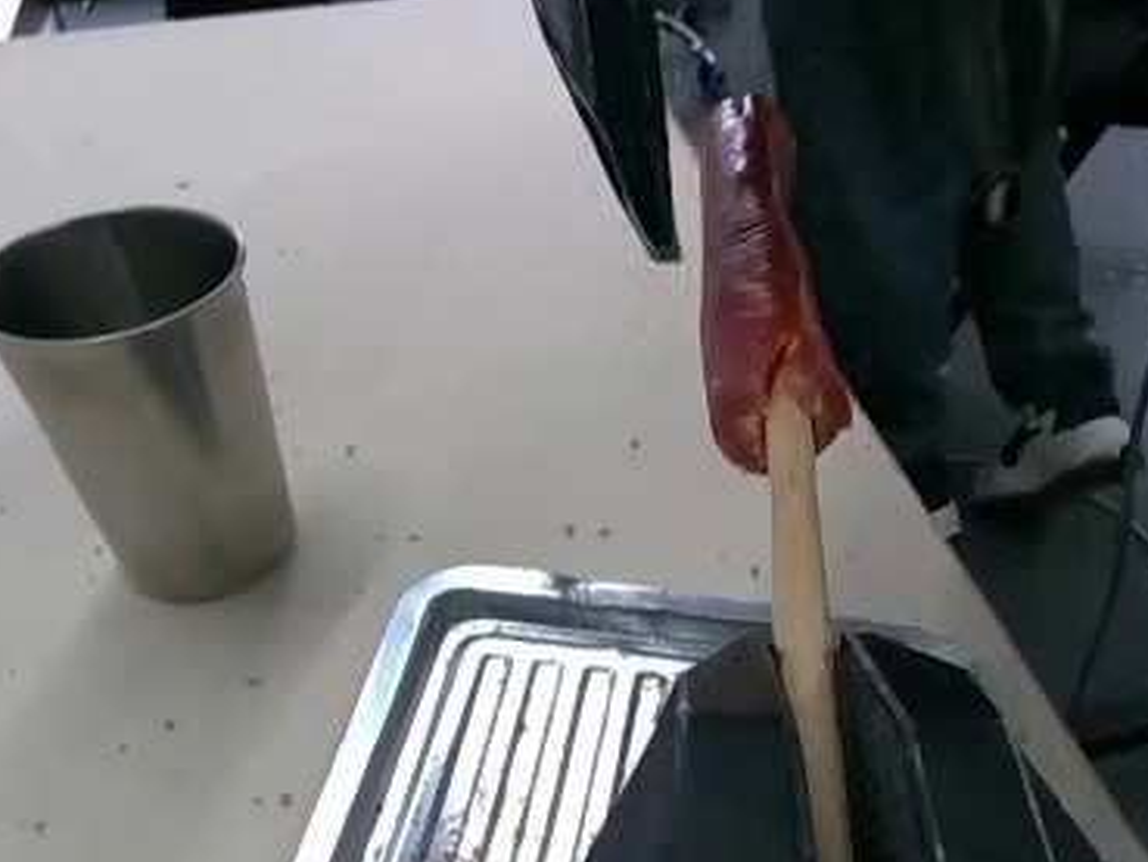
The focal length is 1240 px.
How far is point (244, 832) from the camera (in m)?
0.25
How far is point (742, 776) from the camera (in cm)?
7.3
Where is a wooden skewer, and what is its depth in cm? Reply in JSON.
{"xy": [801, 623], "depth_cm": 9.7}
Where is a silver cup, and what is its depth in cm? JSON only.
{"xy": [94, 300], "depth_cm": 30.2}
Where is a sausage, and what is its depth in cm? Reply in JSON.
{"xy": [766, 346], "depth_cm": 12.7}
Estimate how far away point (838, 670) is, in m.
0.09
